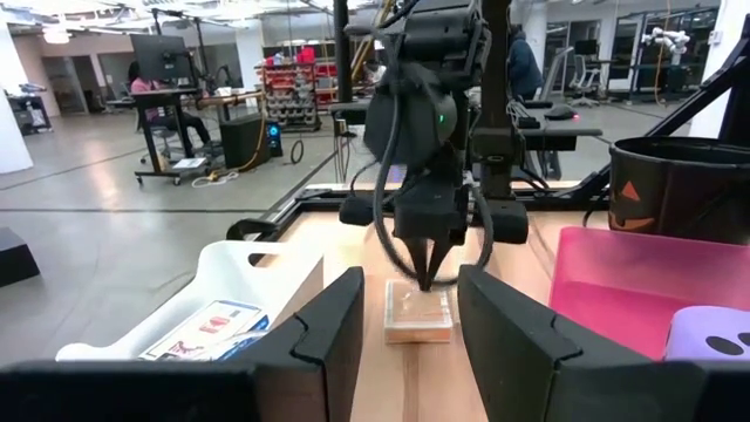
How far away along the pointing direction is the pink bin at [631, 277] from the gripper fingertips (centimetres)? About 28.2 centimetres
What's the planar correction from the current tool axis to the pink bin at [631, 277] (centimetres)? Right by 27.5 centimetres / down by 15.7 centimetres
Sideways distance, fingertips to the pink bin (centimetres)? Right by 27.5 centimetres
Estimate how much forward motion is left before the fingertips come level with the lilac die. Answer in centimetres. About 10.4 centimetres
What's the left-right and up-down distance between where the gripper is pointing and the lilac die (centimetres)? Right by 20.1 centimetres / down by 9.7 centimetres
